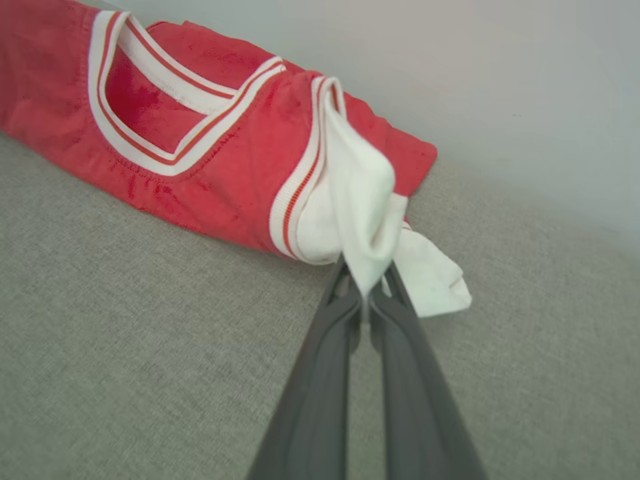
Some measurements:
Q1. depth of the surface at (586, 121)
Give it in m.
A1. 0.333

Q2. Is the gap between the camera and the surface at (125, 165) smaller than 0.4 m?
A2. yep

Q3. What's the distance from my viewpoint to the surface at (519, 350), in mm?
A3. 185

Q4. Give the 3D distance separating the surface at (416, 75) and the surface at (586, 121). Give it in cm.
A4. 21.6

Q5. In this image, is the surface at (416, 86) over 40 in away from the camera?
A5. nope

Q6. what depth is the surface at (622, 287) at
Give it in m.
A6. 0.224

